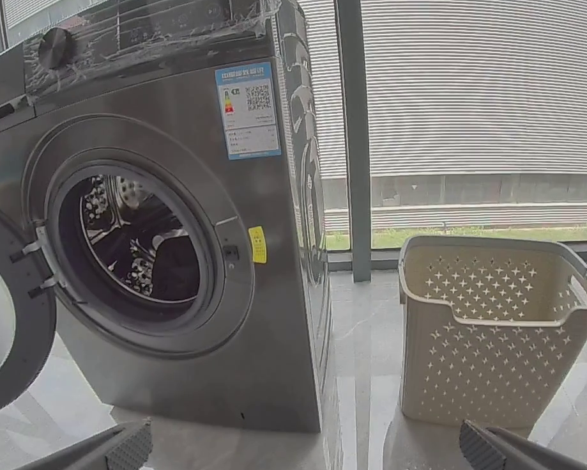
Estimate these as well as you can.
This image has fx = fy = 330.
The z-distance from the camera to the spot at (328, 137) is 42.8 inches.
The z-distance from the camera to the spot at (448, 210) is 46.2 inches.
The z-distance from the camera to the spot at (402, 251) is 25.8 inches.
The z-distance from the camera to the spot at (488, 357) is 20.2 inches.
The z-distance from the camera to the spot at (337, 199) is 46.6 inches.
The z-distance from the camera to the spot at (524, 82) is 36.3 inches.
